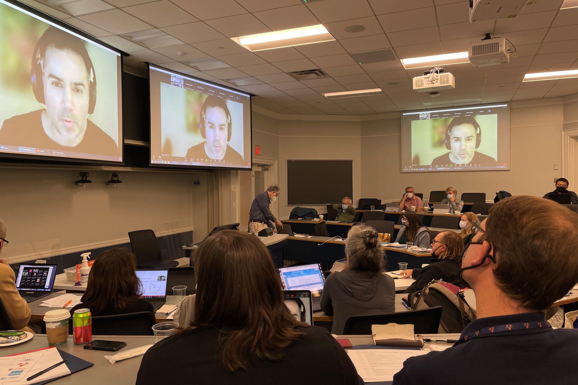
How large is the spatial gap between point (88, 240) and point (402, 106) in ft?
24.4

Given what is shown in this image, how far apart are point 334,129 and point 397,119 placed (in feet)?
5.60

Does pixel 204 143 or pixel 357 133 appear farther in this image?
pixel 357 133

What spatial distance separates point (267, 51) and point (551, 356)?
5.09m

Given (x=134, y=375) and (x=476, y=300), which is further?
(x=134, y=375)

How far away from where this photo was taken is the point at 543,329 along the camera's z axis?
825mm

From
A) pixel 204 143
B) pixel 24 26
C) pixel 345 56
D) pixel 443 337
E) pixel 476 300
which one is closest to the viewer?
pixel 476 300

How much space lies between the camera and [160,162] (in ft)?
19.0

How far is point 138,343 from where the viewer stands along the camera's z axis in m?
1.72

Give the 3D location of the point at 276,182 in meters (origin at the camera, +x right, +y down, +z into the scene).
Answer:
(-0.34, -0.27, 9.91)

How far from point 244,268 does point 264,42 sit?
15.1 ft

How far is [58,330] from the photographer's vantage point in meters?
1.70

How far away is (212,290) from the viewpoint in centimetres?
108

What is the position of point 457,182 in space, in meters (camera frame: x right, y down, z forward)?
(4.26, -0.25, 9.62)

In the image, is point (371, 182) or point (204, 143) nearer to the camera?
point (204, 143)

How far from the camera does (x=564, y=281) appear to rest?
845 mm

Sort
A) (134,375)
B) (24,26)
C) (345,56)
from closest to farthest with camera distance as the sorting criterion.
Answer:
(134,375), (24,26), (345,56)

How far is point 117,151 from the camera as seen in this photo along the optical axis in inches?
201

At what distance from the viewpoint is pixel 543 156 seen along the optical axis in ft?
29.1

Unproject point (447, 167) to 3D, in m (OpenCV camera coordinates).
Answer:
(4.01, -0.64, 9.62)

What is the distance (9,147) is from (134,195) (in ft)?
8.37

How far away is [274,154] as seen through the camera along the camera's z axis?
9.84 metres

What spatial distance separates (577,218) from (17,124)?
4.50 metres
